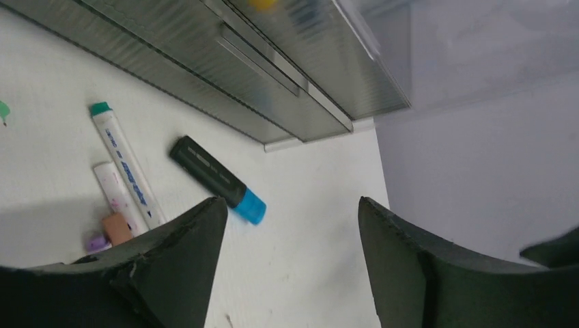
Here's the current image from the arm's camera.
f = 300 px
Assuming x increases rightward, does the green-capped marker @ (5,109) have a smaller x-coordinate than the image's centre pixel? yes
A mislabeled point sits on the green cap @ (101,107) although it was supposed to mark the green-capped marker @ (5,109). Is the mistake an offset to the left or right? right
